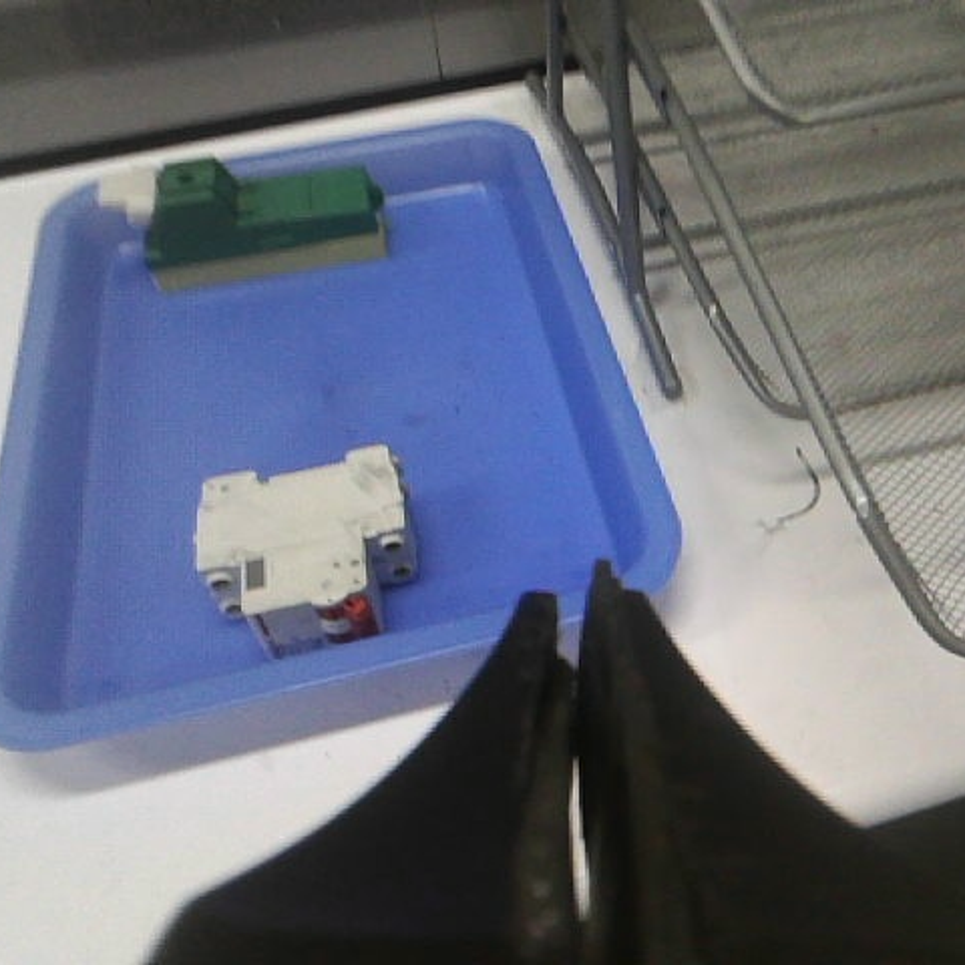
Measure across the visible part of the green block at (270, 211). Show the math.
True span ≈ 11.7 cm
Endpoints: (147, 230), (382, 195)
Apparent span = √((382 − 147)² + (230 − 195)²) = 238 px
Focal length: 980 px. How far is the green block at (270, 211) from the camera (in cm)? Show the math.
Distance = focal length × true span / apparent span = 980 × 11.7 / 238 = 48.2 cm
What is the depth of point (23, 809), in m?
0.342
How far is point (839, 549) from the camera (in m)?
0.400
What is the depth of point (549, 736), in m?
0.092
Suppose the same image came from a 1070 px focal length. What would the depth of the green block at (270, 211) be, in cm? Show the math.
Distance = focal length × true span / apparent span = 1070 × 11.7 / 238 = 52.6 cm
